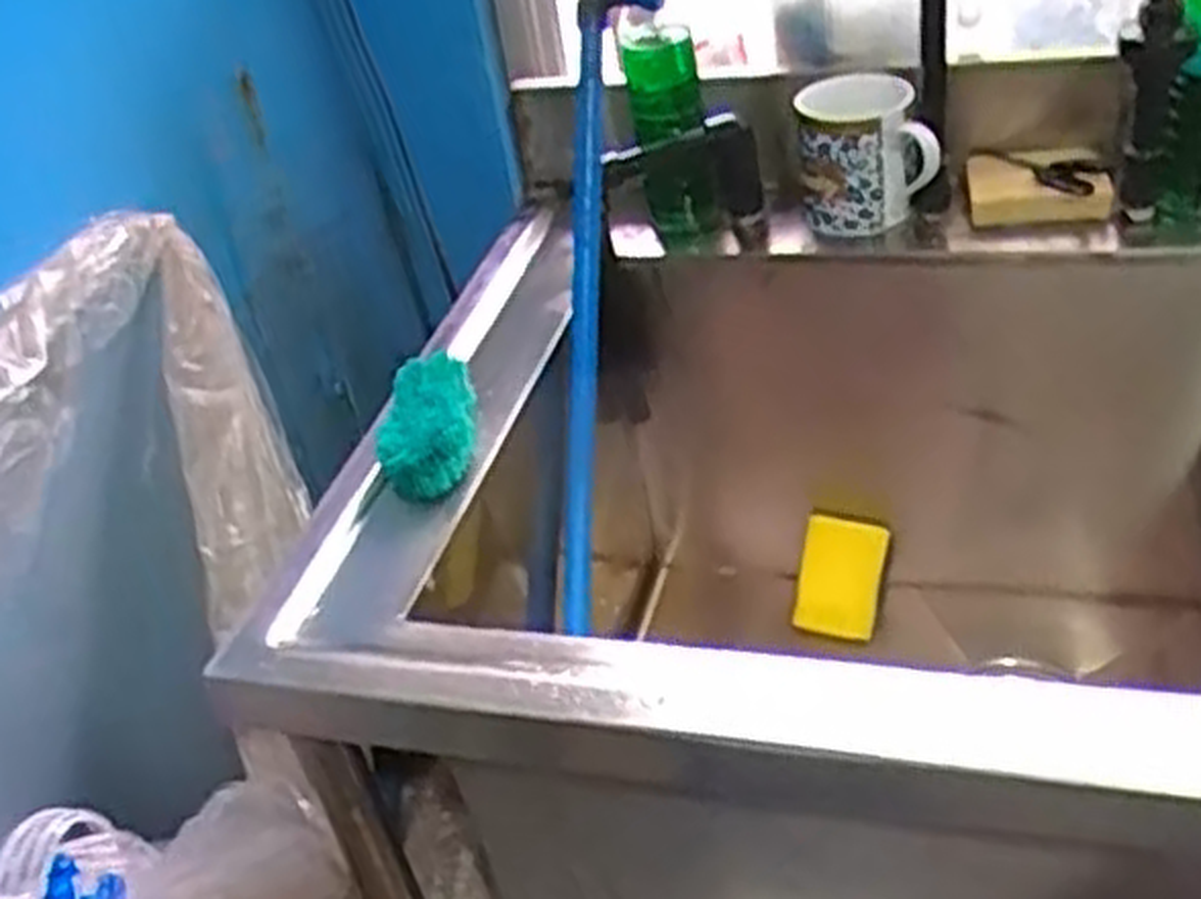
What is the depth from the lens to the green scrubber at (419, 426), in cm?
83.3
